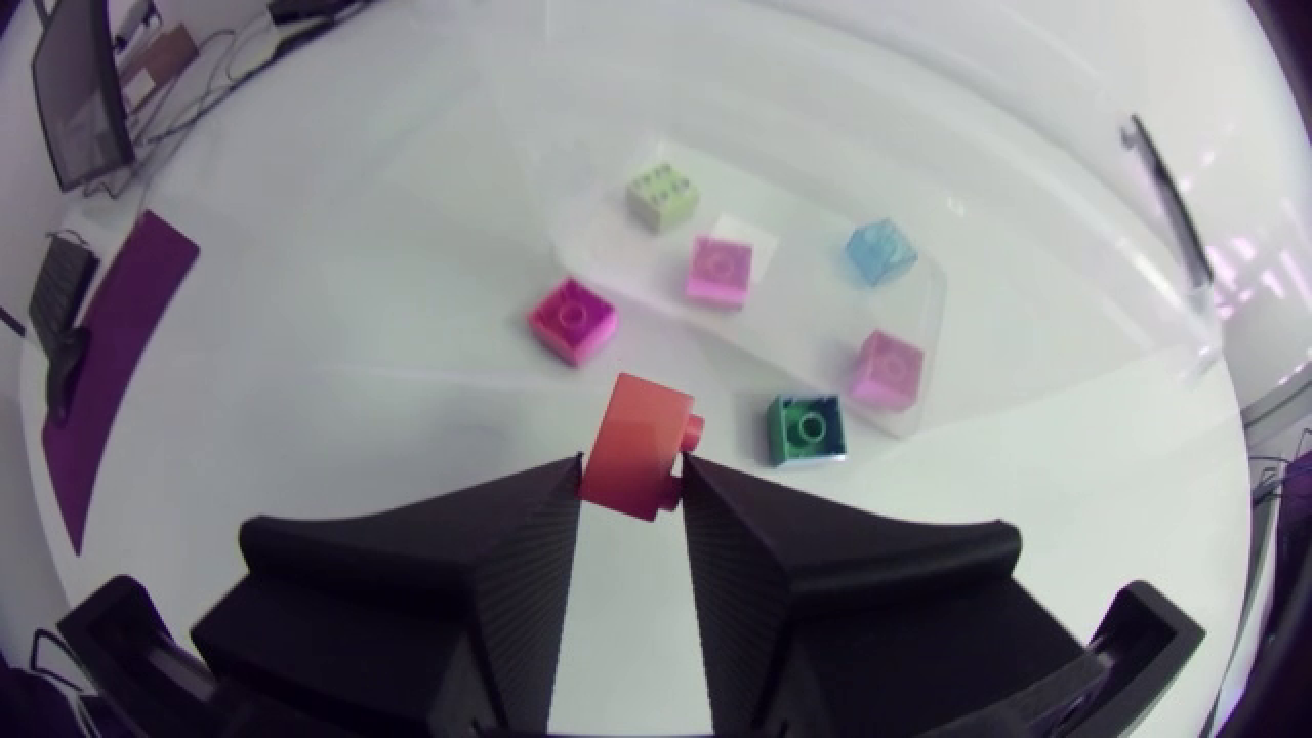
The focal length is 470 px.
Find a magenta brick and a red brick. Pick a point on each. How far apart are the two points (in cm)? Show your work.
Magenta brick: pixel (570, 320), depth ~ 23.0 cm
Red brick: pixel (640, 445), depth ~ 11.1 cm
Gap in the image plane ~ 5.0 cm
Depth gap = 23.0 - 11.1 = 11.9 cm
Distance = sqrt(gap in the image plane**2 + depth gap**2) = sqrt(5.0**2 + 11.9**2) = 12.9 cm
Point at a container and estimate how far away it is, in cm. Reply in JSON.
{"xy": [933, 308], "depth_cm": 25.5}
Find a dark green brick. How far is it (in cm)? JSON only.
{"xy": [806, 427], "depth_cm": 20.6}
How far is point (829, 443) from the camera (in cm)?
19.9
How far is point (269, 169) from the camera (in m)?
0.32
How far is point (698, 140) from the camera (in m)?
0.31
